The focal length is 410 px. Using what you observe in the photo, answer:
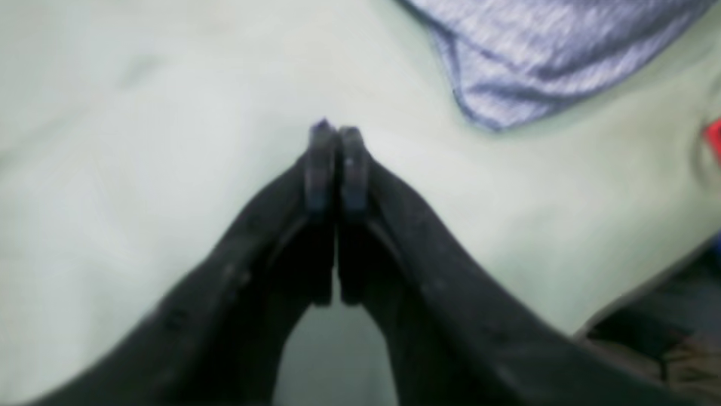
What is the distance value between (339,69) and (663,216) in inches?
7.24

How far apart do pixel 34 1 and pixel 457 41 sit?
0.709ft

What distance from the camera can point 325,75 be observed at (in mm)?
203

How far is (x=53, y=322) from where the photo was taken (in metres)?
0.193

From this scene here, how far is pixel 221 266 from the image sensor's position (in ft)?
0.232

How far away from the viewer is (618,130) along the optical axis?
0.219 m

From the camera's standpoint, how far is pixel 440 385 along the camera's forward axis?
0.219 feet

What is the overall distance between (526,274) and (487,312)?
6.51 inches

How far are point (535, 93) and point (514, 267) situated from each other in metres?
0.088

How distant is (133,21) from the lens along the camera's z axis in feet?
0.642

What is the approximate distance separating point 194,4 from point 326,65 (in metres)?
0.073

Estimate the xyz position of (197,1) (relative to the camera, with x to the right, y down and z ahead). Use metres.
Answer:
(-0.082, -0.102, 0.199)

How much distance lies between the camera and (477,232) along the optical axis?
0.209 meters

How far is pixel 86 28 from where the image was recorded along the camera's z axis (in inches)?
7.68

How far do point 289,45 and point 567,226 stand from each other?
0.169 meters

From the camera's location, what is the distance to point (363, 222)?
85 mm

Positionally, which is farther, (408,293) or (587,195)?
(587,195)

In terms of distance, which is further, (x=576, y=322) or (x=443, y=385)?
(x=576, y=322)

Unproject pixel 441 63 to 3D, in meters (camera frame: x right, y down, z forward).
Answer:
(0.041, -0.072, 0.208)

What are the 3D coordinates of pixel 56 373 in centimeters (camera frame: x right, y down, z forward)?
(-14.5, 8.2, 19.1)
